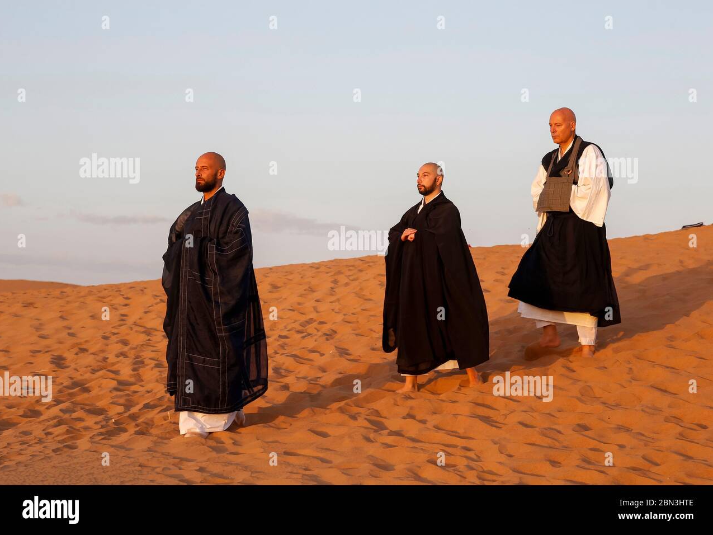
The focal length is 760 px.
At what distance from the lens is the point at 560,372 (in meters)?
7.28

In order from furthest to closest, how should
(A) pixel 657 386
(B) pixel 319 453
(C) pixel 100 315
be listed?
(C) pixel 100 315, (A) pixel 657 386, (B) pixel 319 453

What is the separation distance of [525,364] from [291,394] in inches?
95.6

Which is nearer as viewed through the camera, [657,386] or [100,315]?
[657,386]

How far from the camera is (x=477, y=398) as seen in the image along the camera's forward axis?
22.0 ft

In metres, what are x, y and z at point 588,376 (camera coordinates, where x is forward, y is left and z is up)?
(7.07, -2.16, -1.02)

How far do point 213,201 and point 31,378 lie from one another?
4350mm

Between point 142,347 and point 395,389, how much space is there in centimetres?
470

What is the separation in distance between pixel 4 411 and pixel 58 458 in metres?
2.66

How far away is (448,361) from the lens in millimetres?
7073

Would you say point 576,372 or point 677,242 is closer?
point 576,372

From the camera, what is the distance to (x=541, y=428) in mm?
5822

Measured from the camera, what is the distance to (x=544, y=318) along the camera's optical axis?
7.77 metres

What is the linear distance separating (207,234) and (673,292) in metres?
6.46

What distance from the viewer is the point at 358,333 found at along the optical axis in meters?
10.2

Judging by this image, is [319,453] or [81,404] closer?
[319,453]

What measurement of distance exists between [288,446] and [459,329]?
6.79ft

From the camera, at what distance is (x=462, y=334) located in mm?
6959

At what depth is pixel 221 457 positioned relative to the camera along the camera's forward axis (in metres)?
5.43

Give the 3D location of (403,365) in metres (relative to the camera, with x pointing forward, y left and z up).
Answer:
(6.98, -0.43, -0.90)

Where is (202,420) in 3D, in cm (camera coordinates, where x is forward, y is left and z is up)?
(615, 125, -124)

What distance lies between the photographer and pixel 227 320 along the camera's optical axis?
617 cm

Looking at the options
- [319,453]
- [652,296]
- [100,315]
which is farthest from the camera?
[100,315]
